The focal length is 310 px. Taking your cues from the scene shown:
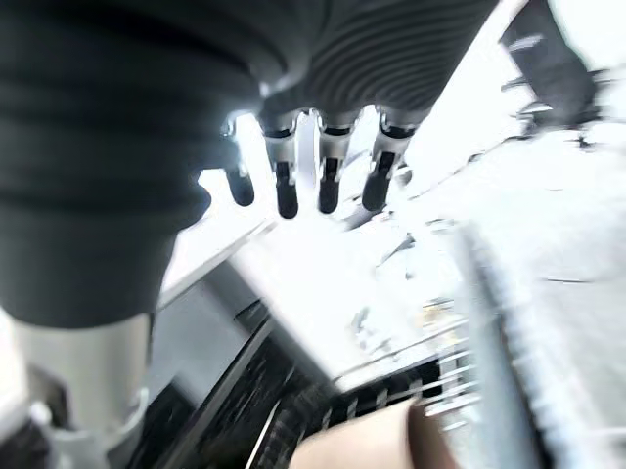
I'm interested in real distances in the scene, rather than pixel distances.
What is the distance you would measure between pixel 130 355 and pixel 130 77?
0.265 ft

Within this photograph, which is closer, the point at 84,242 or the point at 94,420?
the point at 84,242

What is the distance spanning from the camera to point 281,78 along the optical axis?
64mm

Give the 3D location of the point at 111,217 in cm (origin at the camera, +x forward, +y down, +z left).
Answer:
(5.9, -0.6, 3.6)

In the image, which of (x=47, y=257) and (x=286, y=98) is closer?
(x=47, y=257)

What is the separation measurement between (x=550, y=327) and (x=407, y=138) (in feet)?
0.629

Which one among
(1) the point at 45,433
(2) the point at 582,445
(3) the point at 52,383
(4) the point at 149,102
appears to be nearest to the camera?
(4) the point at 149,102

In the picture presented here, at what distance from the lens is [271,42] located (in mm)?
54

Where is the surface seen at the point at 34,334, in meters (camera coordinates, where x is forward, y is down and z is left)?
(0.073, 0.020, 0.062)

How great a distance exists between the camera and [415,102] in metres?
0.085

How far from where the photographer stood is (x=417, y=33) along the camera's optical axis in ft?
0.206

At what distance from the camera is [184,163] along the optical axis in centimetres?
6.0

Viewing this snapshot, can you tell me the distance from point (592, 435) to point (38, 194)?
244 millimetres

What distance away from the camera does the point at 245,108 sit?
0.064 metres

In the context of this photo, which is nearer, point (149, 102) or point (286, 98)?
point (149, 102)

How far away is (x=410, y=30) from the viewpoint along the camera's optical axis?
0.203ft

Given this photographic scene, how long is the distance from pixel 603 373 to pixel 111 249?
0.828 feet

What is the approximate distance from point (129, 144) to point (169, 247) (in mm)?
28

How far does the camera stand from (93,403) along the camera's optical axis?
98 mm

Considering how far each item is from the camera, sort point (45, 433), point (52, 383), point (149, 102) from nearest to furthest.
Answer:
point (149, 102) < point (52, 383) < point (45, 433)

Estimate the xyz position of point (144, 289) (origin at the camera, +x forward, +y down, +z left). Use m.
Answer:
(0.077, 0.010, 0.038)

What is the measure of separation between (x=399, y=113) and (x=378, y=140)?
0.031 m

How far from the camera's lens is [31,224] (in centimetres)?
5.6
